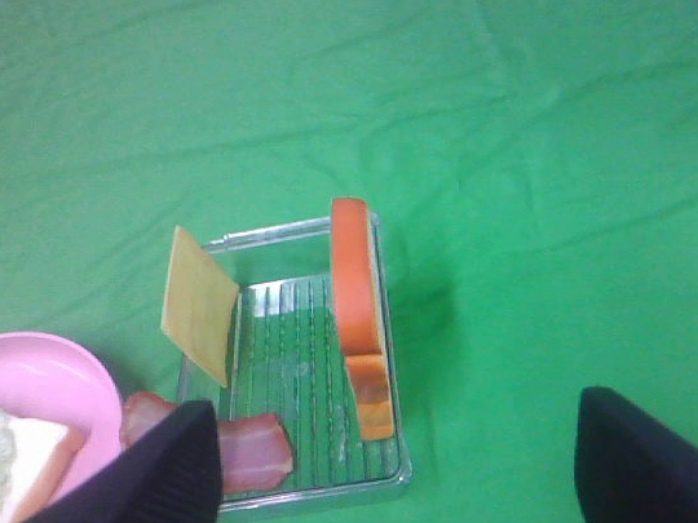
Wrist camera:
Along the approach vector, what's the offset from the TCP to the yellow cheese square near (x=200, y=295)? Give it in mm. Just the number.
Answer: 303
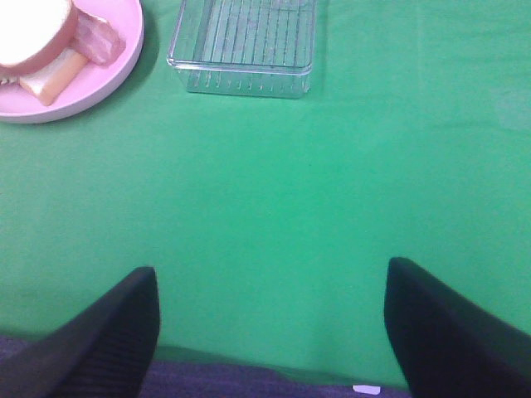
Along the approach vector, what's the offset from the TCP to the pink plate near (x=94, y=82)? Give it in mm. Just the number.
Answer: 325
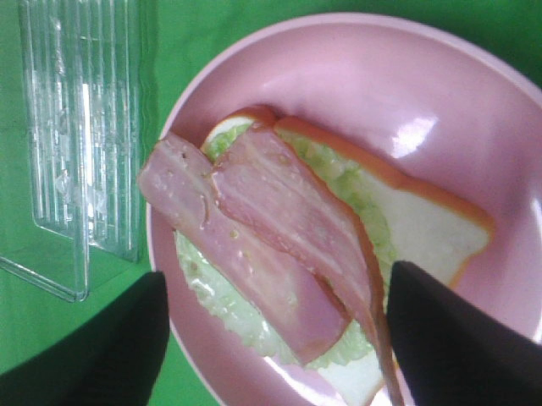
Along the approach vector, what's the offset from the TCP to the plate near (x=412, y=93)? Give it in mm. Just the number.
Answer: 71
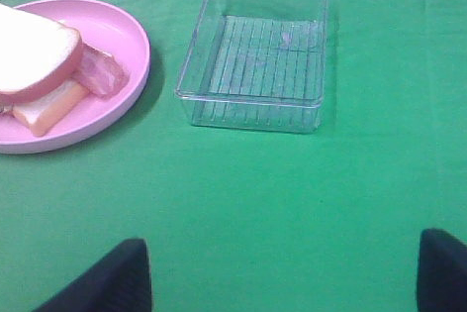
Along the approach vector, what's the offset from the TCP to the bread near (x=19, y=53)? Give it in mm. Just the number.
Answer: 349
